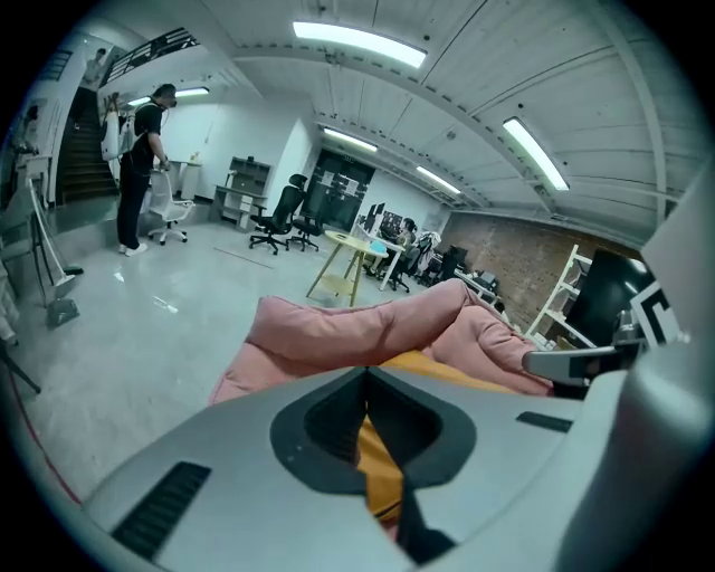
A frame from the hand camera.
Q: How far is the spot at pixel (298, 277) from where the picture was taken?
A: 197.5 cm
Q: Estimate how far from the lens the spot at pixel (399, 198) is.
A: 446.5 cm
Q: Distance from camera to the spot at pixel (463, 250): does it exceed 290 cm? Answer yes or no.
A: yes
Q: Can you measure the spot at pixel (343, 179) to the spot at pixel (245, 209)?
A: 279.4 cm
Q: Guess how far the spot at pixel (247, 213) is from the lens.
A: 247.5 cm
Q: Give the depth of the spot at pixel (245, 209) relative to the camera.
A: 242.9 cm
